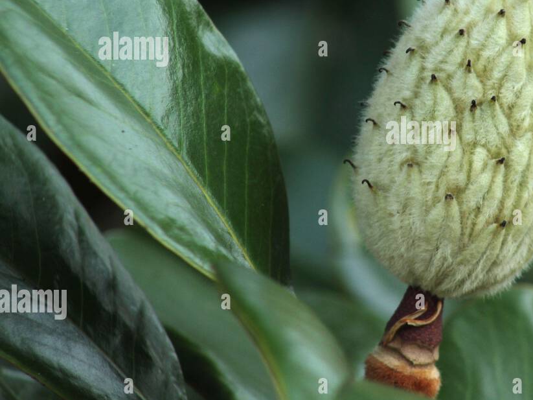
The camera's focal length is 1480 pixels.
How far off is the brown bract at base of pod at [410, 345] from whoever took this picture? Round it. Write numbers in words.
thirty-four centimetres
What is the real-world size of the brown bract at base of pod at [410, 345] at its longest? Round it. Write numbers in words.
two centimetres
